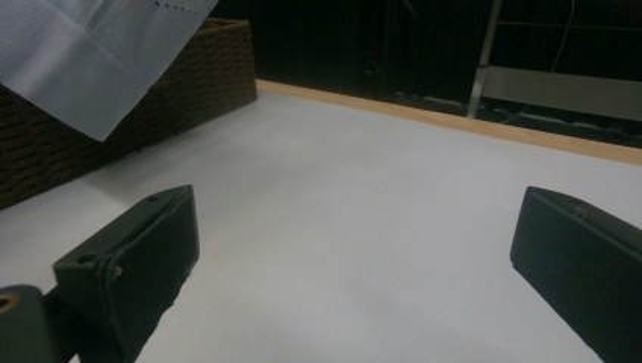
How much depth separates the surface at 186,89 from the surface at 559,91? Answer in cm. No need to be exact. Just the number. 100
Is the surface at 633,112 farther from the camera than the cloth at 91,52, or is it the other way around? surface at 633,112
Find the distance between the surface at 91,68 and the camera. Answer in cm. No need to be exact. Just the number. 22
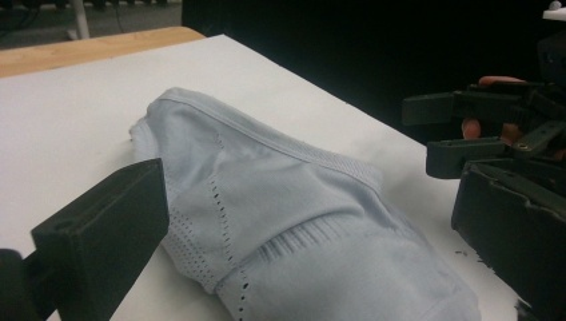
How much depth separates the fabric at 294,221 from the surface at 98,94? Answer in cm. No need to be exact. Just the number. 15
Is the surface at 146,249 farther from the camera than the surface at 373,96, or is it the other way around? surface at 373,96
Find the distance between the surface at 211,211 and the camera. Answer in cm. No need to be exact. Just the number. 17
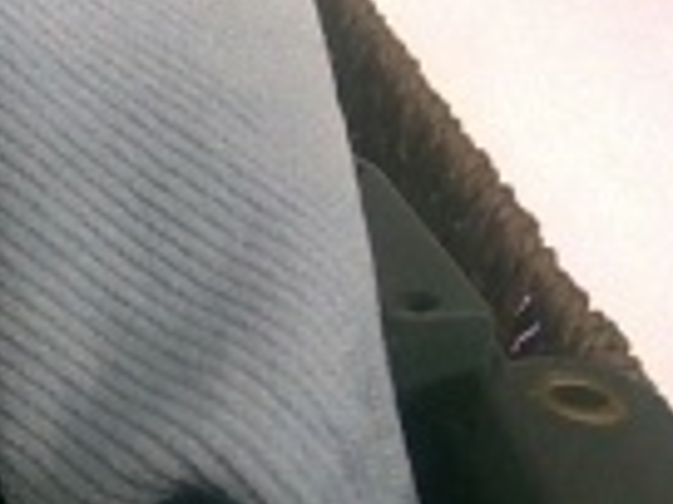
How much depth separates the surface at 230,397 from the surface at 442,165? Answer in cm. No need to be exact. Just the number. 10
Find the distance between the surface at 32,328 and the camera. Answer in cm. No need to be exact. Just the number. 7
